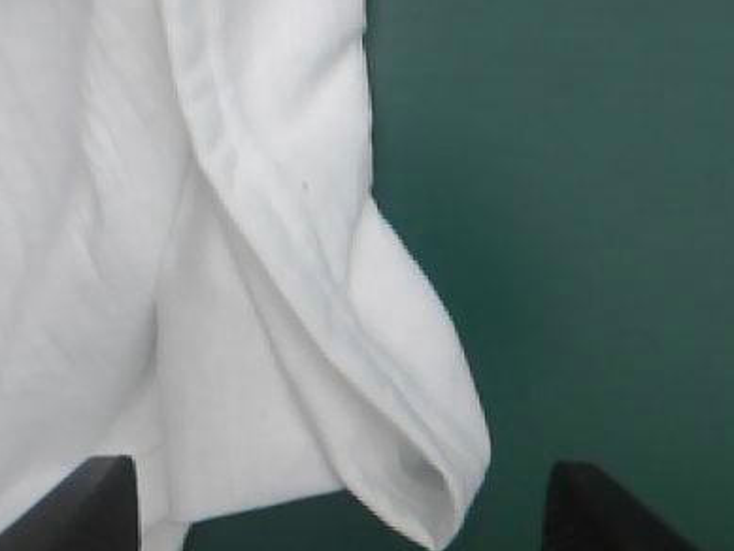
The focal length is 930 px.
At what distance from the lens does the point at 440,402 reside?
24.4 cm

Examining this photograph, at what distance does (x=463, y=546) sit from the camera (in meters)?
0.266

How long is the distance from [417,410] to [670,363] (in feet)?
0.244

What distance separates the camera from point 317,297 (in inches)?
8.74

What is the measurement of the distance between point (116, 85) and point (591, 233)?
134mm

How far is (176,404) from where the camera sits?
0.802 feet

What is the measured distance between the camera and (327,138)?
239 millimetres

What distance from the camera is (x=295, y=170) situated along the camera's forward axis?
230 mm

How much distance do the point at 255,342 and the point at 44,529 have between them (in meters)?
0.149

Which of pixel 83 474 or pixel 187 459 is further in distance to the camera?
pixel 187 459

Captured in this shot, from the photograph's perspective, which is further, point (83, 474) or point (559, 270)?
point (559, 270)

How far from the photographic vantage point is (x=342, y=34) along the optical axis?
0.247m

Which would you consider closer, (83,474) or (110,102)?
(83,474)

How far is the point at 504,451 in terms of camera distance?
263 millimetres

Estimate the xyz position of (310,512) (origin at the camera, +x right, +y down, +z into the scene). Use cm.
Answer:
(-1.6, 6.8, 26.7)

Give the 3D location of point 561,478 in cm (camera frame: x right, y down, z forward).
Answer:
(2.3, 2.5, 11.4)

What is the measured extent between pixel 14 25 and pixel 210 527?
0.153m

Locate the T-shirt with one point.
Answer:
(389, 419)
